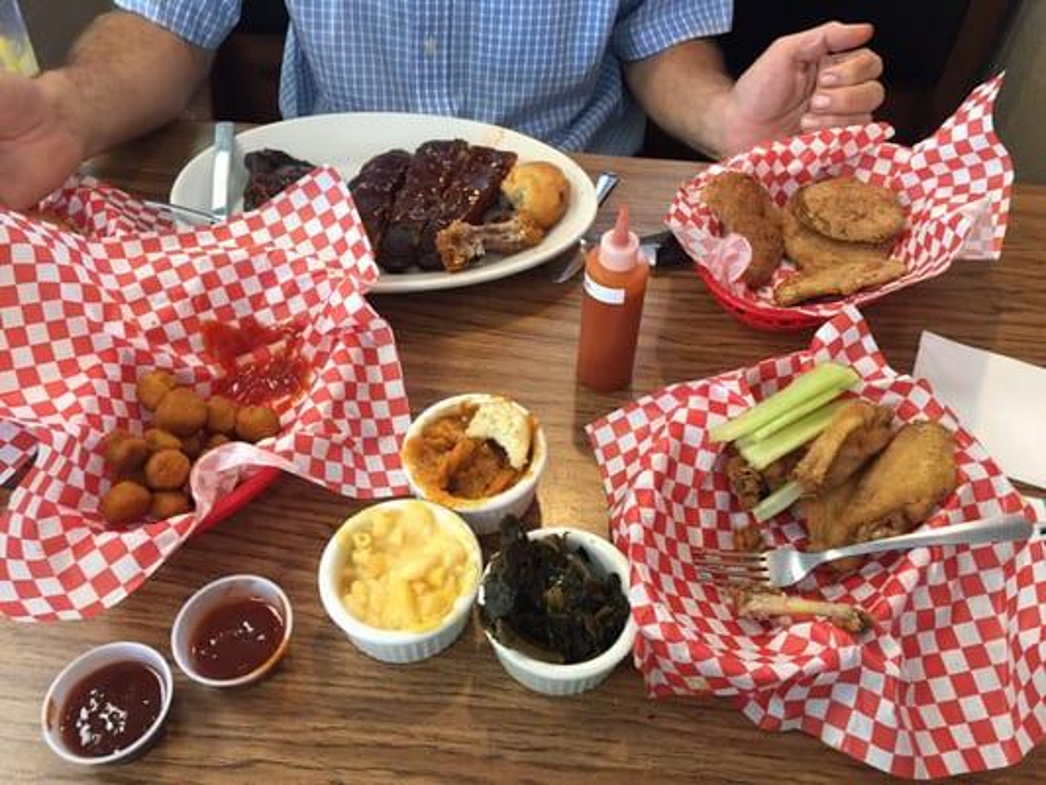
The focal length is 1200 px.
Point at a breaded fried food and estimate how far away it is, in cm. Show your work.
Pixel: (886, 491)
Edge pixels: (811, 546), (954, 442)
Size in the image = √((954 − 811)² + (546 − 442)²) = 177 px
True size ≈ 10.2 cm
Distance from the camera = focal length × true size / size in the image = 1200 × 10.2 / 177 = 69.2 cm
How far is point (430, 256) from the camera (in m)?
0.86
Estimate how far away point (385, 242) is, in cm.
85.4
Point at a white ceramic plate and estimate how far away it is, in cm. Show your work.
Pixel: (407, 136)
Edge pixels: (203, 152), (595, 210)
Size in the image = √((595 − 203)² + (210 − 152)²) = 396 px
True size ≈ 32.5 cm
Distance from the camera = focal length × true size / size in the image = 1200 × 32.5 / 396 = 98.5 cm
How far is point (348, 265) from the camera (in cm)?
82.4
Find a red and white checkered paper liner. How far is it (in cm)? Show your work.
Pixel: (821, 670)
Edge pixels: (597, 422), (1041, 732)
Size in the image = √((1041 − 597)² + (732 − 422)²) = 542 px
True size ≈ 29.4 cm
Distance from the camera = focal length × true size / size in the image = 1200 × 29.4 / 542 = 65.1 cm
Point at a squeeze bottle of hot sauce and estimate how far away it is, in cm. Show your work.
Pixel: (611, 309)
Edge pixels: (601, 391), (625, 207)
Size in the image = √((625 − 601)² + (391 − 207)²) = 186 px
True size ≈ 11.7 cm
Distance from the camera = focal length × true size / size in the image = 1200 × 11.7 / 186 = 75.5 cm
